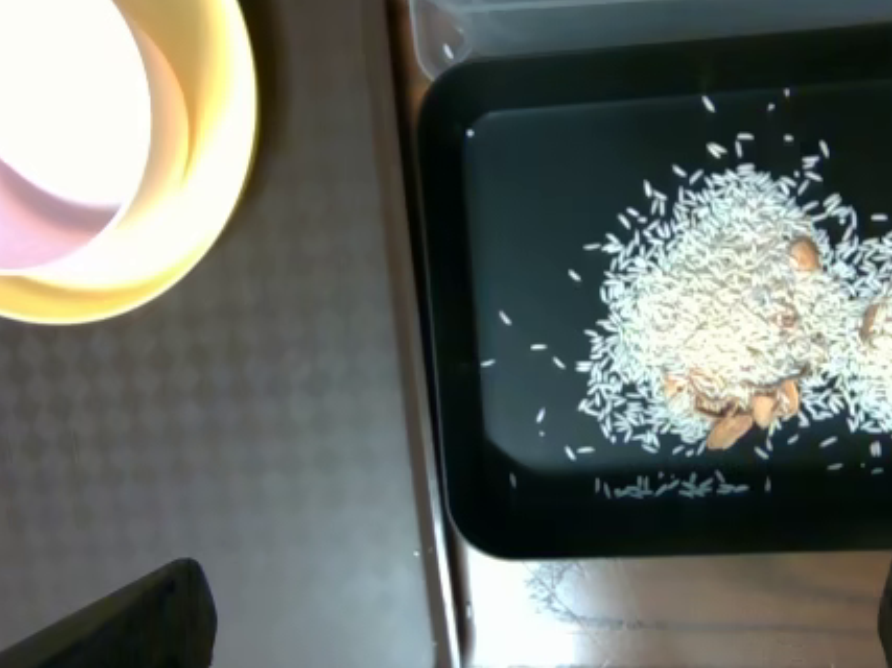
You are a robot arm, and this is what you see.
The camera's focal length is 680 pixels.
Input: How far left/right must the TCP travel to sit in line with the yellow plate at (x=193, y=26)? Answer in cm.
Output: 13.9 cm left
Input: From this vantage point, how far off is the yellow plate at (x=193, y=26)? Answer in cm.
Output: 27.2 cm
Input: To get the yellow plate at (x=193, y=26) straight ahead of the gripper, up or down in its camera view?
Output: up
